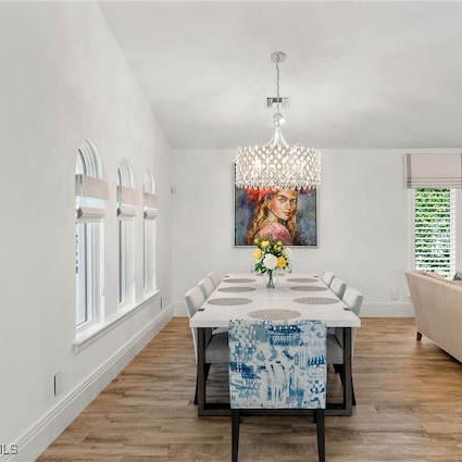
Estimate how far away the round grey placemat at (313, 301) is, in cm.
360.2
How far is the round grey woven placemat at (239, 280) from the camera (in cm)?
485.5
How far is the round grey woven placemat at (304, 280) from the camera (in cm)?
485.9
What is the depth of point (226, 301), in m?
3.591
